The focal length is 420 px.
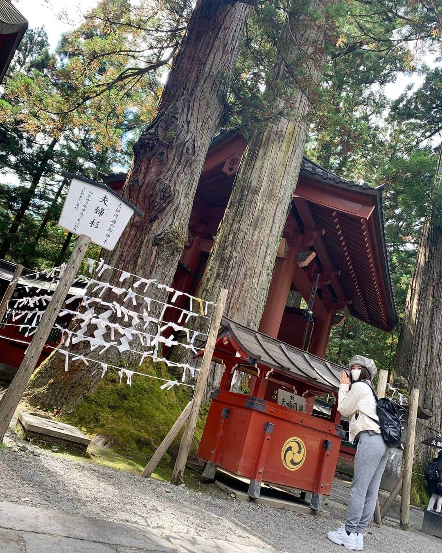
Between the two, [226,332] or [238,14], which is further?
[238,14]

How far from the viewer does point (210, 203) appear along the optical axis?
9953mm

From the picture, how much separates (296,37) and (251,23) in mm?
1626

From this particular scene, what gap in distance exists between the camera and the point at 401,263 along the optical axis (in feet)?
55.8

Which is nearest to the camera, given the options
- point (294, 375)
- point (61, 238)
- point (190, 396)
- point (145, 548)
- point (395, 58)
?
point (145, 548)

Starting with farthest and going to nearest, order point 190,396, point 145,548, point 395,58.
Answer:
point 395,58 > point 190,396 > point 145,548

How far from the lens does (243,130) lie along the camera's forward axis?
6660mm

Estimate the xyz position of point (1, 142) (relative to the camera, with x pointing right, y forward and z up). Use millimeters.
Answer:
(-8417, 16016, 5146)

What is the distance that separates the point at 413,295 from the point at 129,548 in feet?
33.5

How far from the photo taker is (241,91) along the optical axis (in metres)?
6.32

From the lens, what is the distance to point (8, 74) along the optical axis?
1609cm

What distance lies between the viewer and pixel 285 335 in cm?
1182

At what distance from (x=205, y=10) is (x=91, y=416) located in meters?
6.00

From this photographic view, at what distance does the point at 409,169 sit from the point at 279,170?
508cm

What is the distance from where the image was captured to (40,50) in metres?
18.3

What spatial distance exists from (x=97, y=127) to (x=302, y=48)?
4403mm

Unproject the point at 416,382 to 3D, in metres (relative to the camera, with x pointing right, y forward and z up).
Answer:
(4.47, 9.53, -2.41)

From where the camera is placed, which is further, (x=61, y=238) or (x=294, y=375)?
(x=61, y=238)

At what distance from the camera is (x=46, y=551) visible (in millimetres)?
1866

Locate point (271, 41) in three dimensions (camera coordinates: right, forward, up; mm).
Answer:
(848, 6957, 3912)

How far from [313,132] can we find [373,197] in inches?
389

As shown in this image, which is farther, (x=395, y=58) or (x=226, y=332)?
(x=395, y=58)

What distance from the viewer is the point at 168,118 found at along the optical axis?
19.0ft
